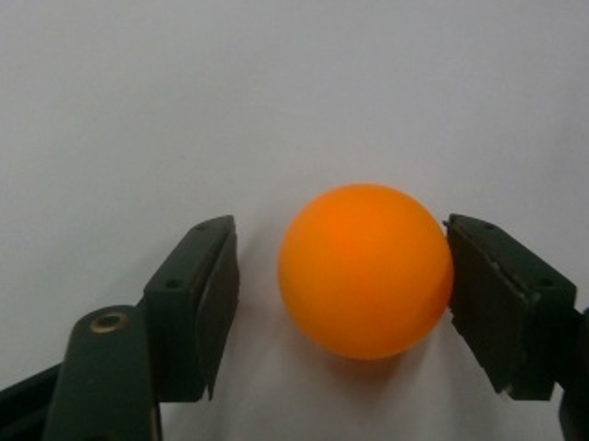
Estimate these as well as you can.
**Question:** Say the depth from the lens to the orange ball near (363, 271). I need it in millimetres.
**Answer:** It's 76 mm away.

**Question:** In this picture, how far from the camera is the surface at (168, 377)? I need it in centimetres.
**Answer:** About 6.7 cm from the camera.

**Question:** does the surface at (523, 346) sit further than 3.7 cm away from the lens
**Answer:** yes

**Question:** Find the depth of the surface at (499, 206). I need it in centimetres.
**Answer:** Depth: 13.3 cm.

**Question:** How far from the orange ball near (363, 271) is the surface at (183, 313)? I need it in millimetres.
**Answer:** Straight line: 34 mm.

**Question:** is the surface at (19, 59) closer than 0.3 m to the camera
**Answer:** yes

